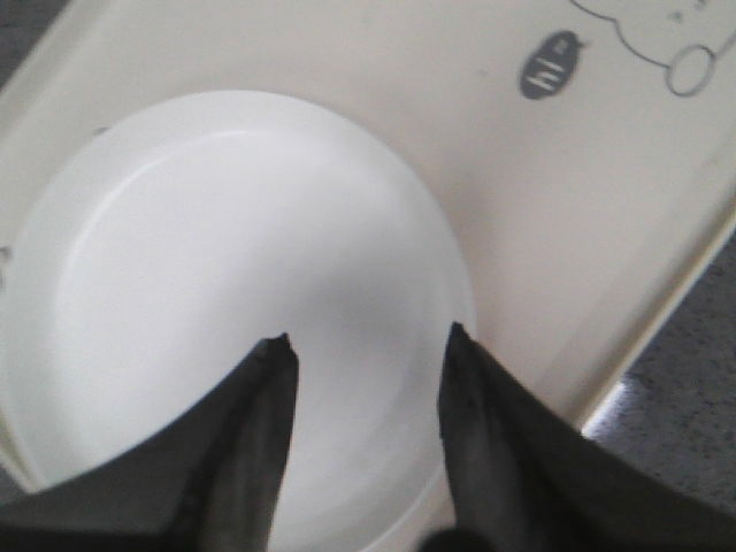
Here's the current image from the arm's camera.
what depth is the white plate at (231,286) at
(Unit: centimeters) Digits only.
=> 22.3
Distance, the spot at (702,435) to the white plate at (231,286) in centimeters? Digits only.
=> 17.5
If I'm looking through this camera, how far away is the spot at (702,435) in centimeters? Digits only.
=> 18.8
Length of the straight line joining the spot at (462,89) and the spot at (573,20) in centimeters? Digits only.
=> 4.9
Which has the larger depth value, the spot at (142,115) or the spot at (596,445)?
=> spot at (142,115)
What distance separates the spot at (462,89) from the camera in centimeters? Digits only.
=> 22.0
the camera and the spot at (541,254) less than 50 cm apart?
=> yep
